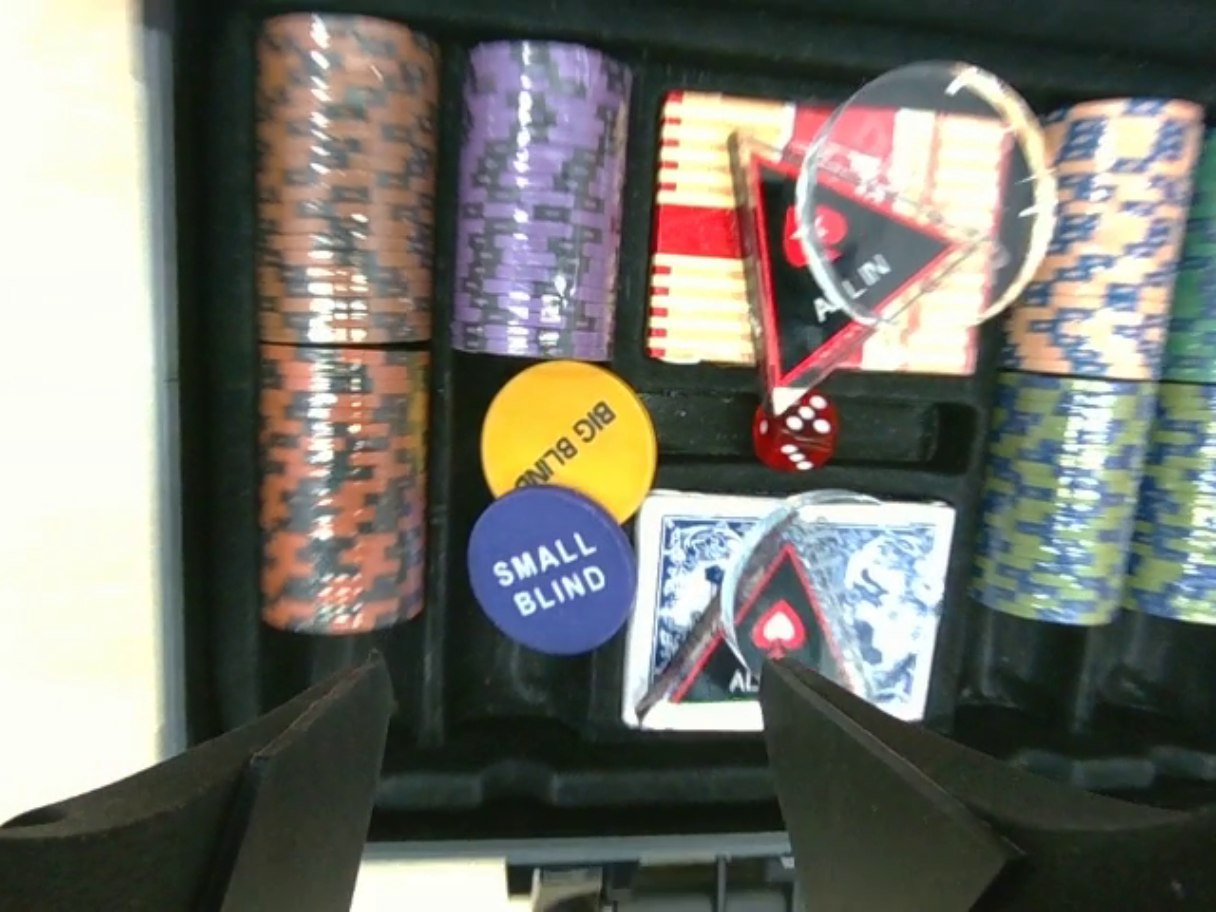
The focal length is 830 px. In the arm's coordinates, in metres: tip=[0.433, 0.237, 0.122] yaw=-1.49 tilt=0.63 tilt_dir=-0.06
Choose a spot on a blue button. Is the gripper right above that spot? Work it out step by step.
Blue button: at (548, 546)
Going straight down, the gripper lands at: (545, 570)
Gap right in the image: about 0.000 m
Gap up in the image: about 0.006 m
Image right, in the arm's axes = (cos(yaw), sin(yaw)) = (cos(-1.49), sin(-1.49)) = (0.081, -0.997)
Image up, in the arm's axes = (-sin(yaw), cos(yaw)) = (0.997, 0.081)
Move = gap right * image right + gap up * image up = 0.000 * (0.081, -0.997) + 0.006 * (0.997, 0.081) = (0.006, 0.000) m
Target = tip + move = (0.433, 0.237) + (0.006, 0.000) = (0.439, 0.237) m
Distance to move = sqrt(0.006^2 + 0.000^2) = 0.006 m
Lined up (within 0.02 m)? 0.006 < 0.02, so yes
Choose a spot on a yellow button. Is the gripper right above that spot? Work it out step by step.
Yellow button: at (570, 437)
Going straight down, the gripper lands at: (545, 570)
Gap right in the image: about 0.007 m
Gap up in the image: about 0.035 m
Image right, in the arm's axes = (cos(yaw), sin(yaw)) = (cos(-1.49), sin(-1.49)) = (0.081, -0.997)
Image up, in the arm's axes = (-sin(yaw), cos(yaw)) = (0.997, 0.081)
Move = gap right * image right + gap up * image up = 0.007 * (0.081, -0.997) + 0.035 * (0.997, 0.081) = (0.035, -0.004) m
Target = tip + move = (0.433, 0.237) + (0.035, -0.004) = (0.468, 0.233) m
Distance to move = sqrt(0.035^2 + (-0.004)^2) = 0.035 m
Lined up (within 0.02 m)? 0.035 >= 0.02, so no
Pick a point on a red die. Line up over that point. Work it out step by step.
Red die: at (795, 441)
Going straight down, the gripper lands at: (545, 570)
Gap right in the image: about 0.066 m
Gap up in the image: about 0.034 m
Image right, in the arm's axes = (cos(yaw), sin(yaw)) = (cos(-1.49), sin(-1.49)) = (0.081, -0.997)
Image up, in the arm's axes = (-sin(yaw), cos(yaw)) = (0.997, 0.081)
Move = gap right * image right + gap up * image up = 0.066 * (0.081, -0.997) + 0.034 * (0.997, 0.081) = (0.039, -0.063) m
Target = tip + move = (0.433, 0.237) + (0.039, -0.063) = (0.472, 0.174) m
Distance to move = sqrt(0.039^2 + (-0.063)^2) = 0.074 m
Already lined up (within 0.02 m)? 0.074 >= 0.02, so no
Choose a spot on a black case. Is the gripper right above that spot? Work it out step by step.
Black case: at (1158, 711)
Going straight down, the gripper lands at: (545, 570)
Gap right in the image: about 0.198 m
Gap up in the image: about -0.056 m
Image right, in the arm's axes = (cos(yaw), sin(yaw)) = (cos(-1.49), sin(-1.49)) = (0.081, -0.997)
Image up, in the arm's axes = (-sin(yaw), cos(yaw)) = (0.997, 0.081)
Move = gap right * image right + gap up * image up = 0.198 * (0.081, -0.997) + (-0.056) * (0.997, 0.081) = (-0.040, -0.202) m
Target = tip + move = (0.433, 0.237) + (-0.040, -0.202) = (0.393, 0.035) m
Distance to move = sqrt((-0.040)^2 + (-0.202)^2) = 0.206 m
Lined up (within 0.02 m)? 0.206 >= 0.02, so no
